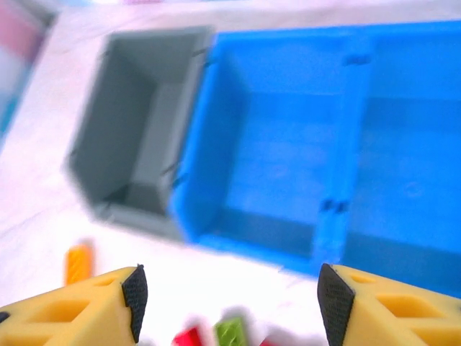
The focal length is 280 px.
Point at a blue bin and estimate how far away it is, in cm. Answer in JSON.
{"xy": [325, 144], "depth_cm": 35.5}
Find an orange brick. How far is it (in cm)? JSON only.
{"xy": [78, 264], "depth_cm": 41.8}
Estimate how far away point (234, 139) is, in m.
0.39
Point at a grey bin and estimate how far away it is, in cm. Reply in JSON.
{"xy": [137, 122], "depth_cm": 43.8}
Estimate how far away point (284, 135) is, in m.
0.38
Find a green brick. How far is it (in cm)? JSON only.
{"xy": [232, 333], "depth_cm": 32.0}
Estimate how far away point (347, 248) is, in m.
0.32
